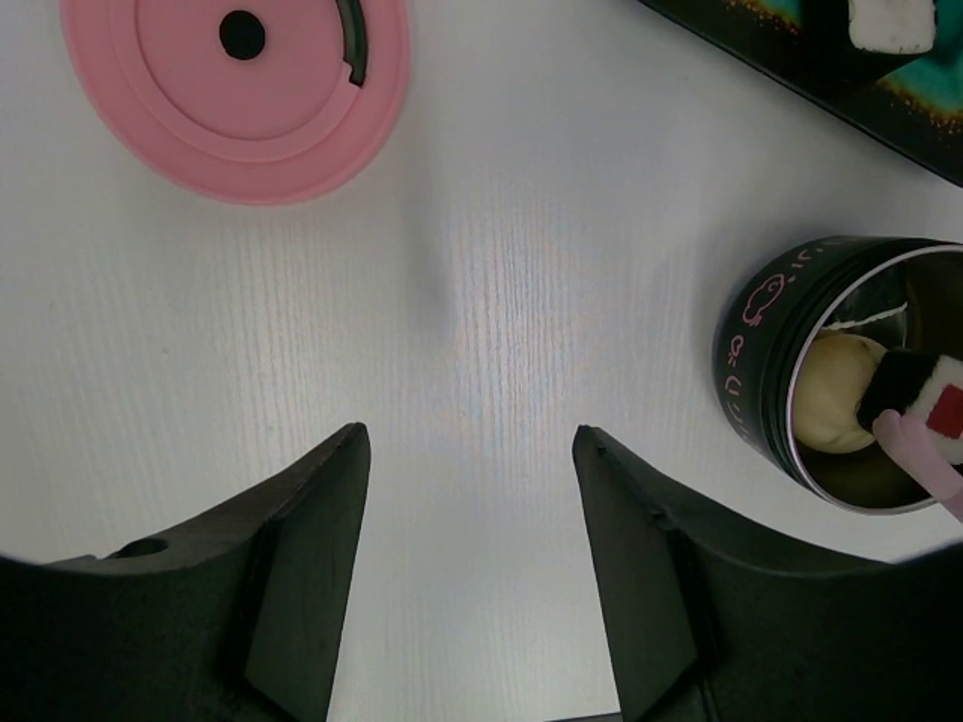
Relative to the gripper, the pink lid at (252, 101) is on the left.
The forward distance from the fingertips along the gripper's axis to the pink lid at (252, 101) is 0.14 m.
